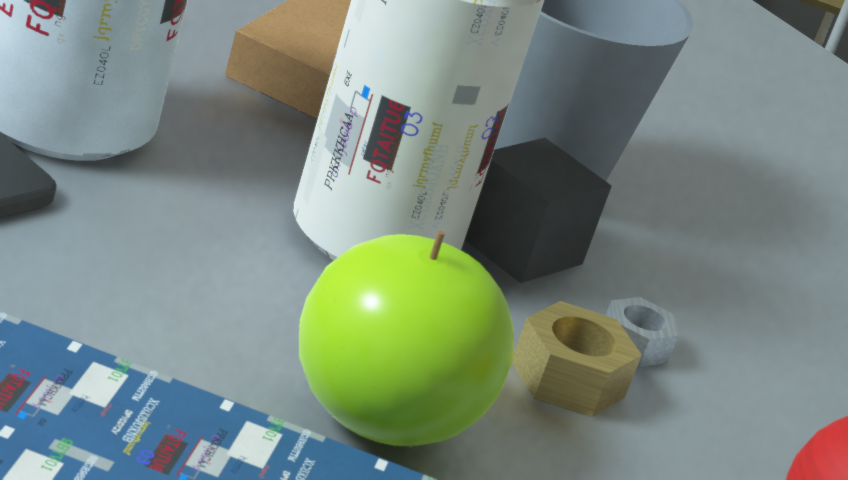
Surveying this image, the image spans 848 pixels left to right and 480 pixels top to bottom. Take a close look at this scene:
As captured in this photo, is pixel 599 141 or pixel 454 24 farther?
pixel 599 141

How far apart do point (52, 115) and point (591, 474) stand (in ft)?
0.809

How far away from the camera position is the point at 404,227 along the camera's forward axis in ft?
2.558

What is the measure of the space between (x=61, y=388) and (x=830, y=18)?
56.12 inches

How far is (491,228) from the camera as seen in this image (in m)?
0.828

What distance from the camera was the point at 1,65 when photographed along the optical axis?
0.790m

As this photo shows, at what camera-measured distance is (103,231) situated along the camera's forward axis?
77.2cm

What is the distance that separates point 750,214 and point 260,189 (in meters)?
0.234

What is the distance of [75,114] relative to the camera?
2.596 ft

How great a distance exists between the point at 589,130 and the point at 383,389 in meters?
0.225

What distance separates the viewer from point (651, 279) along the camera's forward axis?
854 millimetres

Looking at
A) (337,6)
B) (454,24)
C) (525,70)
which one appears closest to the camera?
(454,24)

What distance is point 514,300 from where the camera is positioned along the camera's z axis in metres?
0.811

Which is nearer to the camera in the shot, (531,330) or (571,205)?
(531,330)

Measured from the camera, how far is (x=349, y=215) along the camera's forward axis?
781mm

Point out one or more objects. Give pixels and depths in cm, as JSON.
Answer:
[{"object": "block", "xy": [536, 210], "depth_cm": 80.9}]

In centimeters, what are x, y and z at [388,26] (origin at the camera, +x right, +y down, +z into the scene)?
(-1.3, -7.6, 74.5)

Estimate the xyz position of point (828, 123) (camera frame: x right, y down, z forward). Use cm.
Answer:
(20.2, -5.8, 103.8)
